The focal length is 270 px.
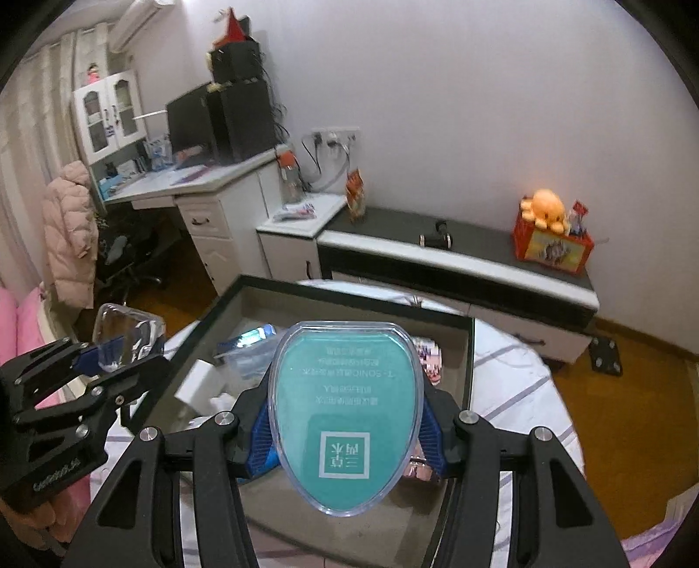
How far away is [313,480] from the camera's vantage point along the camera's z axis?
7.4 cm

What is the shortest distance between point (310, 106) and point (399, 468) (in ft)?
4.448

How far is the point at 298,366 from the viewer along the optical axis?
9.3cm

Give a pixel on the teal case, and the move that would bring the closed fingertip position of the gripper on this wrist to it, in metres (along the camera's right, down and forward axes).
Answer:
[345, 411], offset (-0.001, 0.000, -0.045)

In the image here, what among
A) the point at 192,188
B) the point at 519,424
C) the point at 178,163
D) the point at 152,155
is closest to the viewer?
the point at 519,424

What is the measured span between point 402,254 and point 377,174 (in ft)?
1.514

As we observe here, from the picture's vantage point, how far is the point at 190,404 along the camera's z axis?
21.3 cm

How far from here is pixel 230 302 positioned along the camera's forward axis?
1.020 feet

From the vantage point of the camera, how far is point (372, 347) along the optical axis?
0.096 m

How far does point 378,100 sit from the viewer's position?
89.9cm

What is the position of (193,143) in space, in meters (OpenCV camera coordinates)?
(-0.871, -0.905, 1.182)

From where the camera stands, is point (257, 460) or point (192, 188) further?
point (192, 188)

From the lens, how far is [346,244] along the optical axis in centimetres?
102.0

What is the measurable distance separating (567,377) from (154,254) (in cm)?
257.9

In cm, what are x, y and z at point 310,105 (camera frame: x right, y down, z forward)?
(-15.8, -90.8, 101.2)

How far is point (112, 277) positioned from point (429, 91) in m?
2.082

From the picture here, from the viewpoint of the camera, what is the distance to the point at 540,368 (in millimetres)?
247
